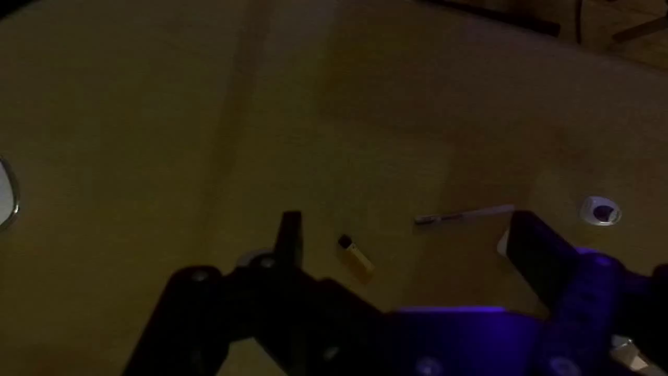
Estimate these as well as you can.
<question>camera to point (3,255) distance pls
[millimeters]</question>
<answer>596 mm</answer>
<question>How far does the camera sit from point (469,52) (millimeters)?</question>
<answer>509 mm</answer>
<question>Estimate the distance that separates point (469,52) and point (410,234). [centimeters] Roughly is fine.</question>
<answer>26 cm</answer>
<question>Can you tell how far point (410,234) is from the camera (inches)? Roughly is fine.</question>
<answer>22 in</answer>
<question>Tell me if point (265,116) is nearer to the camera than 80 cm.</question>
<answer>yes</answer>
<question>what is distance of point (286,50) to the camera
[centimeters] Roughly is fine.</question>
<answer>52 cm</answer>
